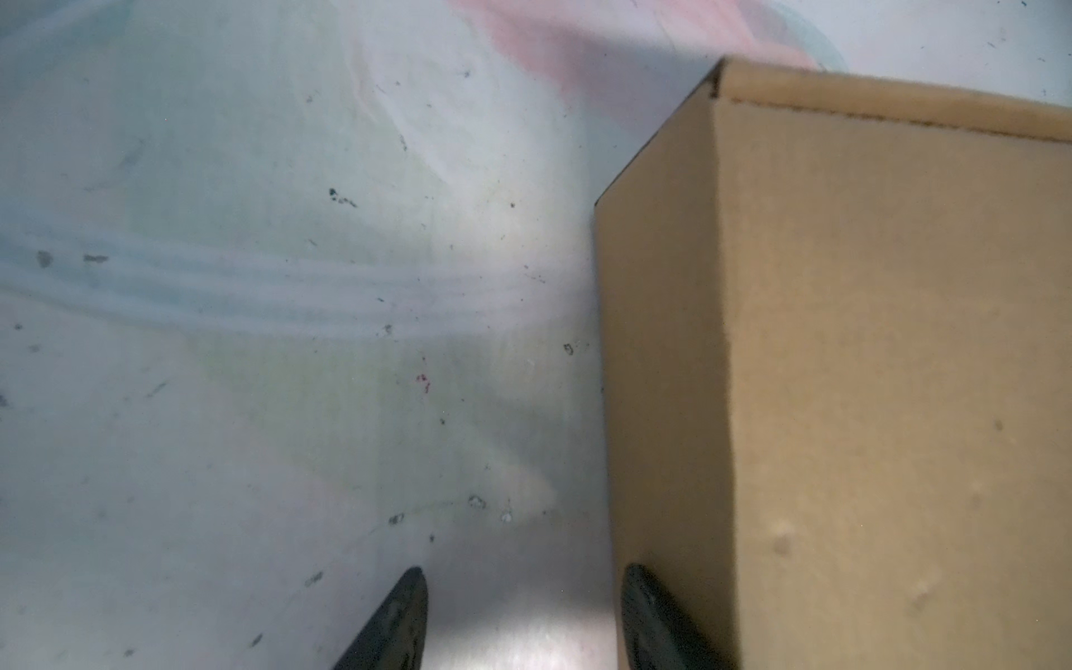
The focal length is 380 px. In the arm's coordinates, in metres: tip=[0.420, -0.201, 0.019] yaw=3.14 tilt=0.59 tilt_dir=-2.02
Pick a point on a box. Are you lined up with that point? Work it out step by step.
Box: pixel (835, 224)
Going straight down, the gripper lands at: (505, 563)
Gap right in the image: about 0.053 m
Gap up in the image: about 0.075 m
Image right, in the arm's axes = (cos(yaw), sin(yaw)) = (cos(3.14), sin(3.14)) = (-1.000, 0.002)
Image up, in the arm's axes = (-sin(yaw), cos(yaw)) = (-0.002, -1.000)
Move = gap right * image right + gap up * image up = 0.053 * (-1.000, 0.002) + 0.075 * (-0.002, -1.000) = (-0.053, -0.075) m
Goal = tip + move = (0.420, -0.201) + (-0.053, -0.075) = (0.367, -0.276) m
Distance to move = sqrt((-0.053)^2 + (-0.075)^2) = 0.092 m
Lined up (within 0.02 m)? 0.092 >= 0.02, so no
